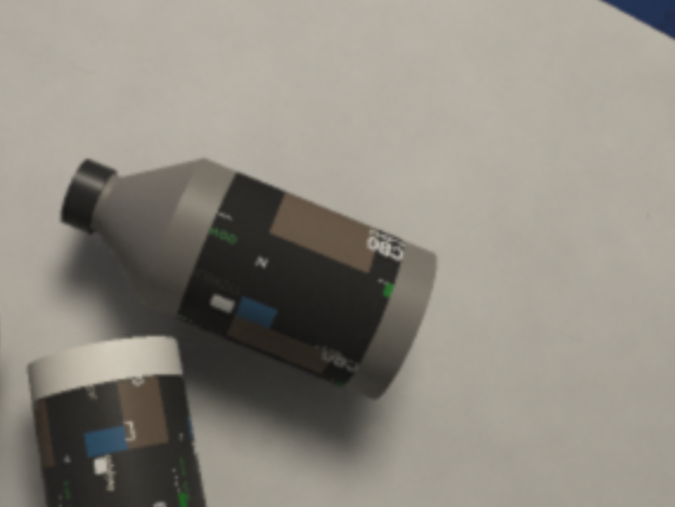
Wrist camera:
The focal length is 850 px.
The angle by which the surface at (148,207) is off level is 36 deg.
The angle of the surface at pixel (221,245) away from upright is 78 deg.
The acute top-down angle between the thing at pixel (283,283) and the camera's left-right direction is 20 deg.
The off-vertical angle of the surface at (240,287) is 56 deg.
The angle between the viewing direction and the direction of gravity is 19 deg.
